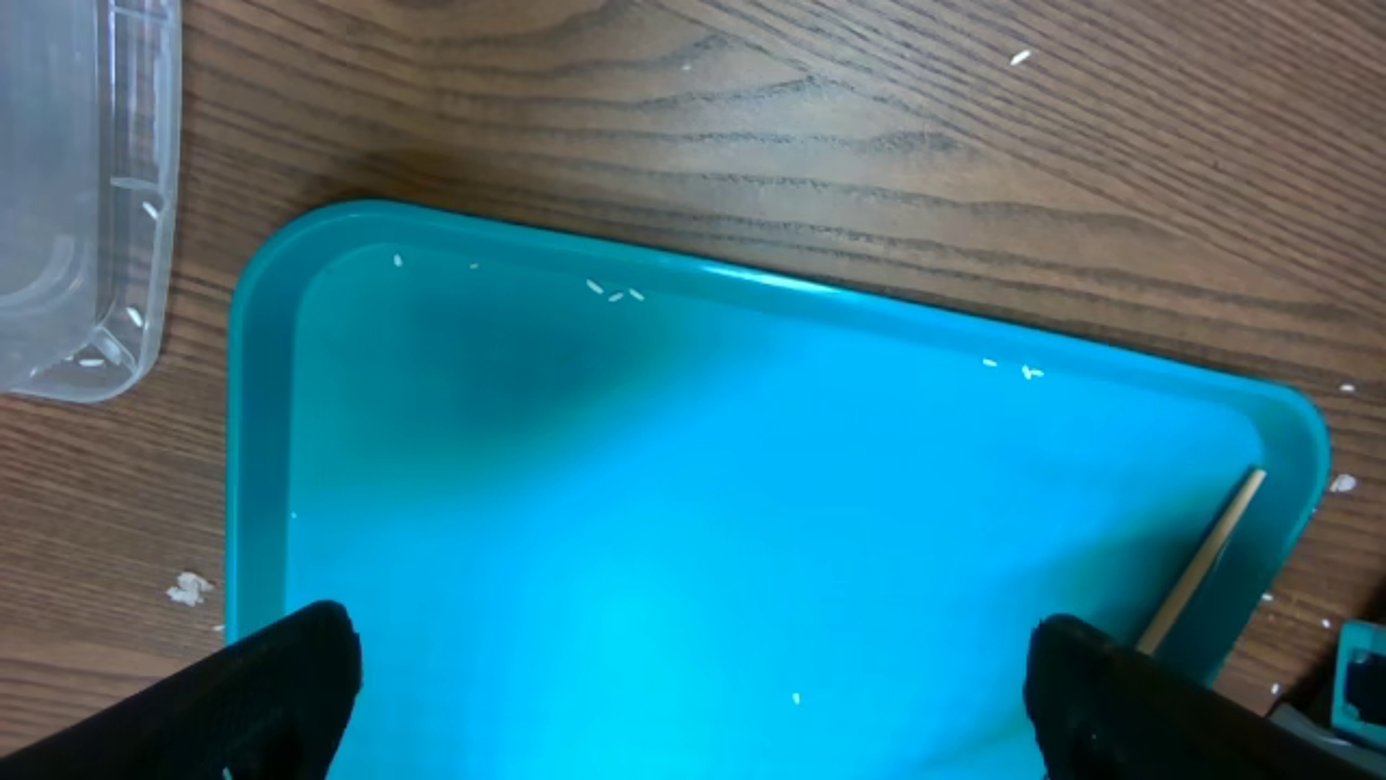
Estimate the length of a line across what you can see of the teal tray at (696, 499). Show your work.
True size ≈ 41.7 cm
Edge pixels: (228, 490), (1319, 490)
Size in the image = 1319 − 228 = 1091 px
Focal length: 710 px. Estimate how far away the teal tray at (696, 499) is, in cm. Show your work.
Depth = focal length × true size ÷ size in the image = 710 × 41.7 ÷ 1091 = 27.1 cm
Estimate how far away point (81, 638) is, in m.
0.267
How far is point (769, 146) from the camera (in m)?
0.229
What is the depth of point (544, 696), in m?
0.296
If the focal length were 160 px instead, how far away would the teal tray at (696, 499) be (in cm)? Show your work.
Depth = focal length × true size ÷ size in the image = 160 × 41.7 ÷ 1091 = 6.1 cm
